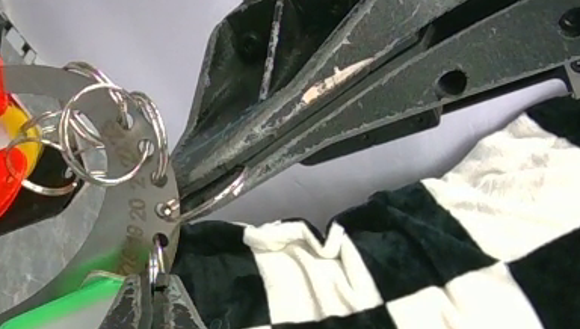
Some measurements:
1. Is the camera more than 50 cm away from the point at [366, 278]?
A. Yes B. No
A
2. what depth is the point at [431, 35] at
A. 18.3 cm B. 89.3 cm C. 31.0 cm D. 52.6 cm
A
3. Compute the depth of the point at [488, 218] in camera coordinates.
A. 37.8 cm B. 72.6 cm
B
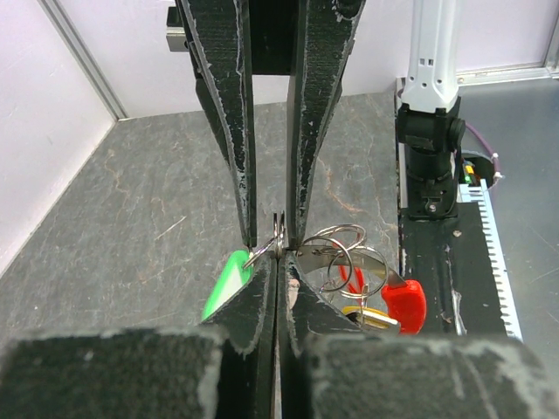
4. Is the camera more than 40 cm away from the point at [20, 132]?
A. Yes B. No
A
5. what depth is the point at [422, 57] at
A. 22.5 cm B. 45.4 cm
B
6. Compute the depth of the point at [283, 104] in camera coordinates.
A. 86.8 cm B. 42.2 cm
A
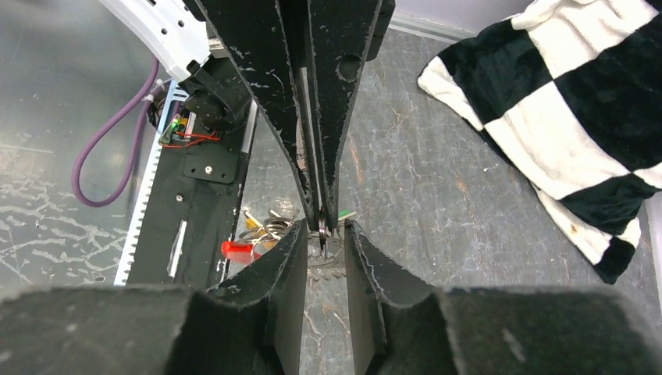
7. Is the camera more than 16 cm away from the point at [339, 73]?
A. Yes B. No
B
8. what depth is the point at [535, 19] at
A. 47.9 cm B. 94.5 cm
A
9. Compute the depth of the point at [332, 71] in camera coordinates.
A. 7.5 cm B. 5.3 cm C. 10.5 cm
C
